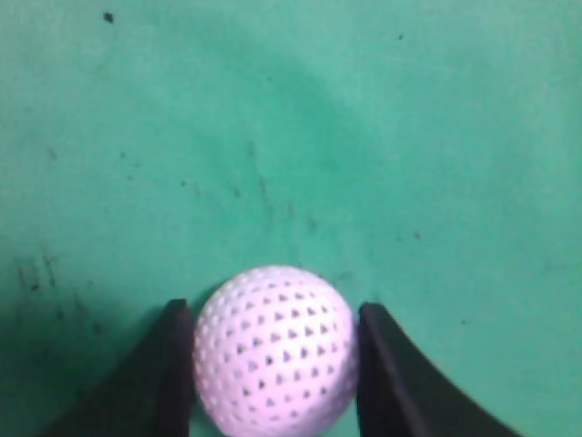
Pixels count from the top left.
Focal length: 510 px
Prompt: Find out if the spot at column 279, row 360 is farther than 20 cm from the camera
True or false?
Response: False

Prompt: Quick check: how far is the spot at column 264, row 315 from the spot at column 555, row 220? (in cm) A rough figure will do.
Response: 9 cm

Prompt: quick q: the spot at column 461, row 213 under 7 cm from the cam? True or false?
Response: False

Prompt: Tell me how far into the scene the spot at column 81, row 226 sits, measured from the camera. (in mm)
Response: 123 mm

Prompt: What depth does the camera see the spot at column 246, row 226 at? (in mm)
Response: 131 mm

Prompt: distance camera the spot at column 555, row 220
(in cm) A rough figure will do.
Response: 15 cm

